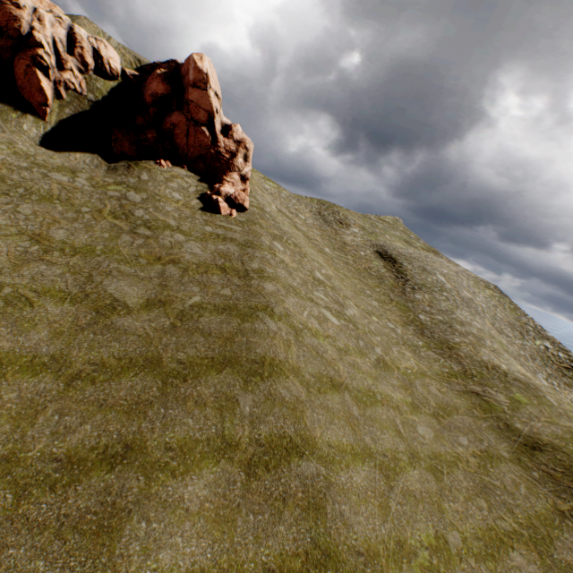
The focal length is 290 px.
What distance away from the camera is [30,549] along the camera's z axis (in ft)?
22.2

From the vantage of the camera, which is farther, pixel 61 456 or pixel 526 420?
pixel 526 420

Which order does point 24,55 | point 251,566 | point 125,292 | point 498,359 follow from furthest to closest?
point 498,359 → point 24,55 → point 125,292 → point 251,566

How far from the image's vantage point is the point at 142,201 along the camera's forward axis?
18266 mm

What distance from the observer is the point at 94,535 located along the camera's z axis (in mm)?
7145

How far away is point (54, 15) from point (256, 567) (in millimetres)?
32580

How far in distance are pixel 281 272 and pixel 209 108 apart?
1453cm

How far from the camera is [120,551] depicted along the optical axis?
7023 mm

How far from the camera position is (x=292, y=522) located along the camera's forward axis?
8.94 meters

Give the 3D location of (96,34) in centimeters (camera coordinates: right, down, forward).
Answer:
(-1525, -2021, 2297)

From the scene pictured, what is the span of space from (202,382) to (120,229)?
10378 mm

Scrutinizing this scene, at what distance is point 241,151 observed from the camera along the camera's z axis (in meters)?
24.8

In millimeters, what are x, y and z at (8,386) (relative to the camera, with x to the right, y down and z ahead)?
(-8816, 3166, 9086)

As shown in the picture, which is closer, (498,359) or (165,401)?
(165,401)

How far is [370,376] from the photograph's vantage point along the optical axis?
54.1 feet

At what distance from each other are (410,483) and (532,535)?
5592mm

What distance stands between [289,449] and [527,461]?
1422cm

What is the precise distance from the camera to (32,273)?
40.2 ft

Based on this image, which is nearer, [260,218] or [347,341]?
[347,341]

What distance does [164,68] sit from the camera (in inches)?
906

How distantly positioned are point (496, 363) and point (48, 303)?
29729 millimetres

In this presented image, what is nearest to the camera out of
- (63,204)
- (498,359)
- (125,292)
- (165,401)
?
(165,401)

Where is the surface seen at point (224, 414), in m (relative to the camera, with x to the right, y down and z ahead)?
(-2.27, 4.68, 10.45)
